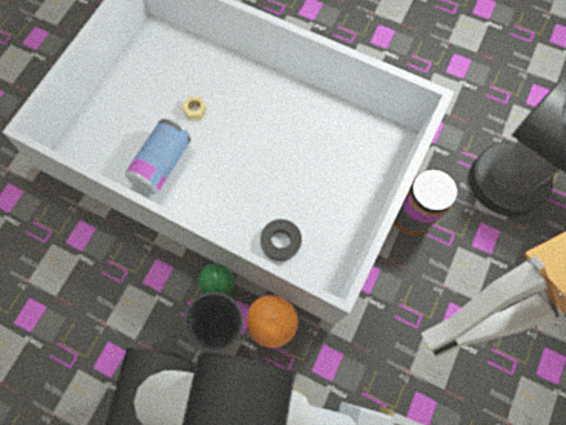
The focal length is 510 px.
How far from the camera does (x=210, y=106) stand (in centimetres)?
94.8

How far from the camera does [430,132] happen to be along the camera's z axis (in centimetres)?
82.5

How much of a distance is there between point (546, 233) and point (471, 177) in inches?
5.99

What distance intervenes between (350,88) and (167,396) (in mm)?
626

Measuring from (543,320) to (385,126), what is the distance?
1.760 feet

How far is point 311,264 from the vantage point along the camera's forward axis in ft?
2.808

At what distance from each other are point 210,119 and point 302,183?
0.210 meters

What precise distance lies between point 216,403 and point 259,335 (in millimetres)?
285

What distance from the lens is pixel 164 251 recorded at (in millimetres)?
846

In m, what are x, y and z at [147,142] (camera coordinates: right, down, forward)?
(-0.231, -0.119, 0.847)

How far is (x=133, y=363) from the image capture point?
633mm

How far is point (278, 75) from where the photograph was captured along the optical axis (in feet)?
3.221

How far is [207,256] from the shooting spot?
840 mm

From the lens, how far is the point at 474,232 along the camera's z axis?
2.957 feet

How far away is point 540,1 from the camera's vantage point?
1.087 metres

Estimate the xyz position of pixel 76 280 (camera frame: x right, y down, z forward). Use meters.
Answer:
(-0.344, 0.112, 0.817)

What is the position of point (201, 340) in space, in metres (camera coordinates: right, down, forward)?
(-0.128, 0.199, 0.779)
